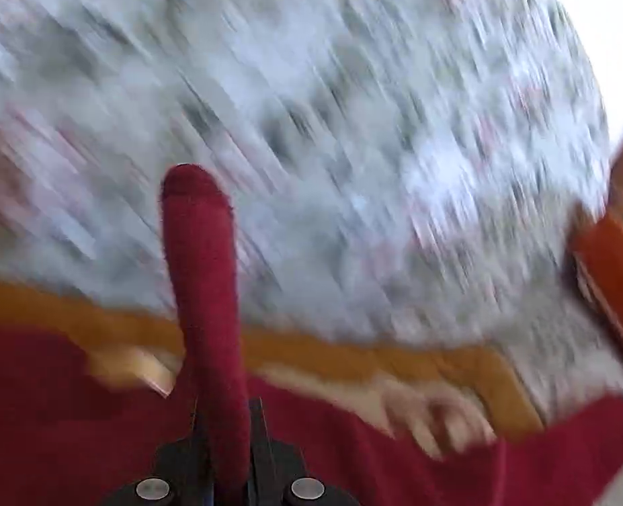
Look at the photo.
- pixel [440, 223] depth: 17.4 in.
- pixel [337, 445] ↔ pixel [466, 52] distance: 16.5 in.
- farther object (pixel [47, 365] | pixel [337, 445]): Pixel [337, 445].
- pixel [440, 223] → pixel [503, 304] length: 6.7 in.
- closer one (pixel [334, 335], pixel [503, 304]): Pixel [334, 335].
